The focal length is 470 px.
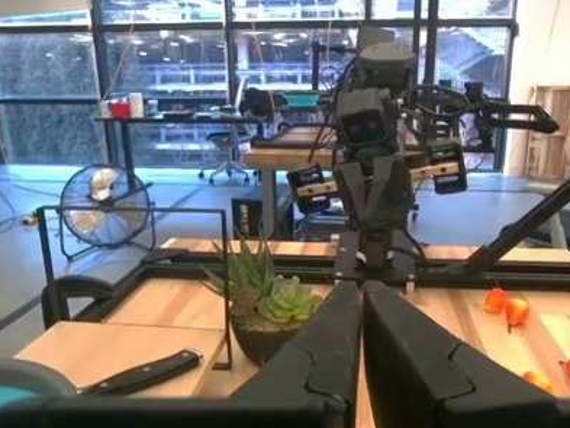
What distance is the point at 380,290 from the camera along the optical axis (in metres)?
0.097

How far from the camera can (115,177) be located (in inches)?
129.97

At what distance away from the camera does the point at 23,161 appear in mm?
4789

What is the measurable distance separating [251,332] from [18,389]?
0.230 m

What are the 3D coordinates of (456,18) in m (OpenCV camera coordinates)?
(1.374, -1.571, 3.667)

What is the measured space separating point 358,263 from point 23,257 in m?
3.090

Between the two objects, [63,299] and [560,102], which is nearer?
[63,299]

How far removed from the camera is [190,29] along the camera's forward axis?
13.367 feet

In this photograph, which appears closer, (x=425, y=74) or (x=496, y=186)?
(x=425, y=74)

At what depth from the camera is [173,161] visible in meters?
4.207

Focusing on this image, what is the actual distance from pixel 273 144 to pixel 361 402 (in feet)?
5.754

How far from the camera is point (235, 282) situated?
1.741 ft

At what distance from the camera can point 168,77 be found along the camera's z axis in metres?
4.217

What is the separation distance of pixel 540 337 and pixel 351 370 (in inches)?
23.23

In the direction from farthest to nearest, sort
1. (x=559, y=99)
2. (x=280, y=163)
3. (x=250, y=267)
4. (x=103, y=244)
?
(x=559, y=99) → (x=103, y=244) → (x=280, y=163) → (x=250, y=267)

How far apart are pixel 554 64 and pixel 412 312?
4.181 metres

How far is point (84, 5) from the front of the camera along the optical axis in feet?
13.986

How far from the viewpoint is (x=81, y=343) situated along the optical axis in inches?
19.83

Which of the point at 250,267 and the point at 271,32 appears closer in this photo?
the point at 250,267

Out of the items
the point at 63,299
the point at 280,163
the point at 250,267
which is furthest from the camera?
the point at 280,163

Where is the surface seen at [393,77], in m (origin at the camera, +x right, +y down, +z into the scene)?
(0.118, -0.147, 0.499)

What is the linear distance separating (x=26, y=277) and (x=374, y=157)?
2949mm

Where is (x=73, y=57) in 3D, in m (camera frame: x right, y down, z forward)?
(-1.902, -1.415, 4.404)
